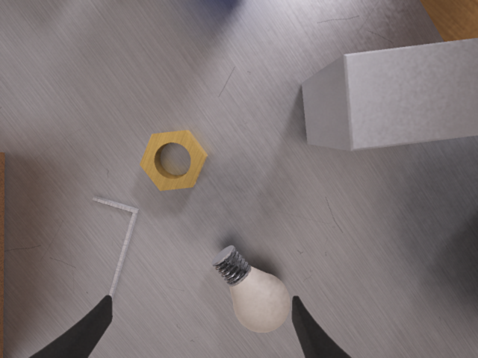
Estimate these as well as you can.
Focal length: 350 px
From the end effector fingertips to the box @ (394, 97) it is 4.5 inches.
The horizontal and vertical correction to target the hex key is 2.0 inches left and 0.4 inches up.
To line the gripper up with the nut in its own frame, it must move 2.2 inches up.
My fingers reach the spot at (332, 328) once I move 3.1 inches right, 2.1 inches down and 2.9 inches forward.
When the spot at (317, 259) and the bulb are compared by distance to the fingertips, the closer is the bulb.
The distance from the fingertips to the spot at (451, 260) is 6.7 inches.
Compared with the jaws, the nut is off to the left.
